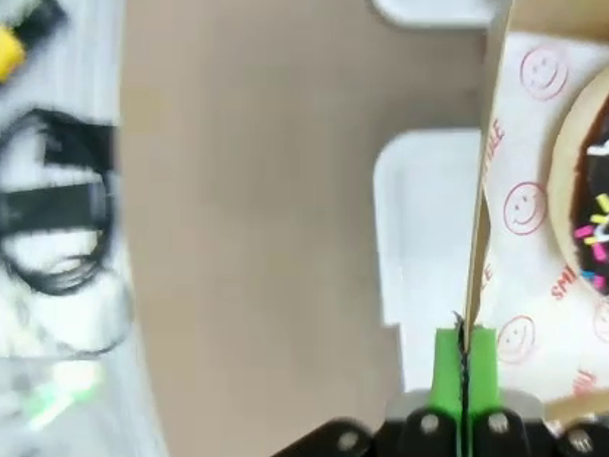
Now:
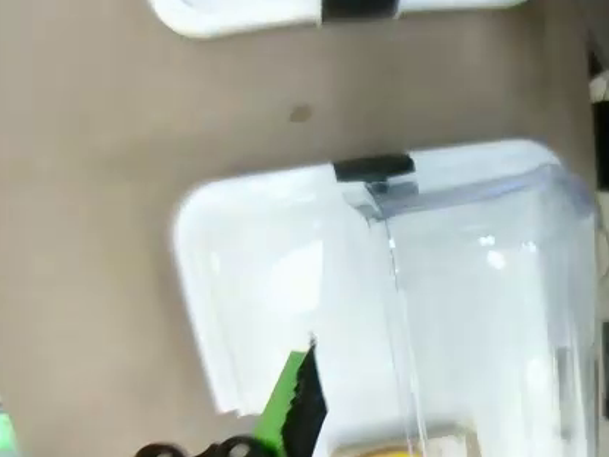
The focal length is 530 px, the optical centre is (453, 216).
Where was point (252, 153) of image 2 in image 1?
[432, 117]
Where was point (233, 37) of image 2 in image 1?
[423, 29]
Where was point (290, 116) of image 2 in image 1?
[463, 95]
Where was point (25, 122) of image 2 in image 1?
[228, 69]
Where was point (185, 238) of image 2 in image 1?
[382, 176]
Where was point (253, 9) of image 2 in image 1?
[448, 11]
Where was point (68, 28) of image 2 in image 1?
out of view
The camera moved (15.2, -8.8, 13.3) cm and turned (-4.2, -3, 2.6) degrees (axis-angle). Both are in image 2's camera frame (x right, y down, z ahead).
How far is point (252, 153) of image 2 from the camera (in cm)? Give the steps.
Same point in image 1: (432, 117)
Lens distortion: too large to triangulate
Depth ~ 37.7 cm
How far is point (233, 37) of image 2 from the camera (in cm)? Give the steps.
Same point in image 1: (423, 29)
Lens distortion: too large to triangulate
Depth ~ 35.9 cm
